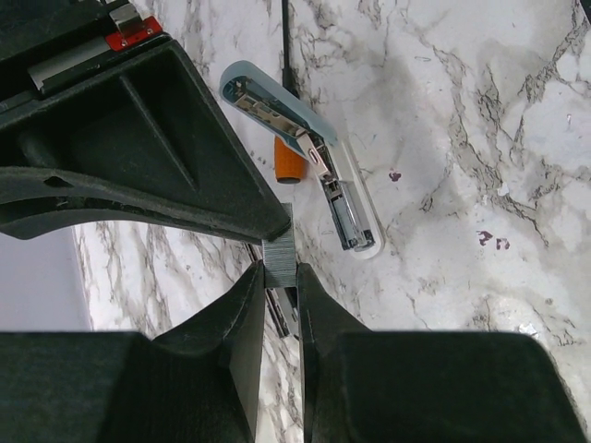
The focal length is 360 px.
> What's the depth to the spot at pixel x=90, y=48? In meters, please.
0.127m
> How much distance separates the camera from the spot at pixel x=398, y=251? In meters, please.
0.284m
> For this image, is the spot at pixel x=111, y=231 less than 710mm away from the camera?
yep
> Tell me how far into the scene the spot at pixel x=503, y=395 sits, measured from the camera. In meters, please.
0.031m
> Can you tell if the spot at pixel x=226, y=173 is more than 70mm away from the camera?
yep
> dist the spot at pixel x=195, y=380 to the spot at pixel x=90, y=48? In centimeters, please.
12.9cm
